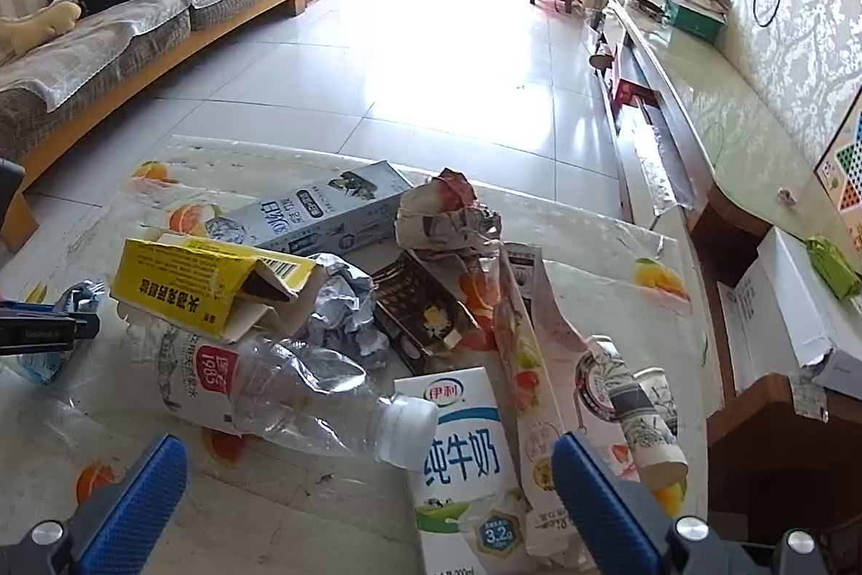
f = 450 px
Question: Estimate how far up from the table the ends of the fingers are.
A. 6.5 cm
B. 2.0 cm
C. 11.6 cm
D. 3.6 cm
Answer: C

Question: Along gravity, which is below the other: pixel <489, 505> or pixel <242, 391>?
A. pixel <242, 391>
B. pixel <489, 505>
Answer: B

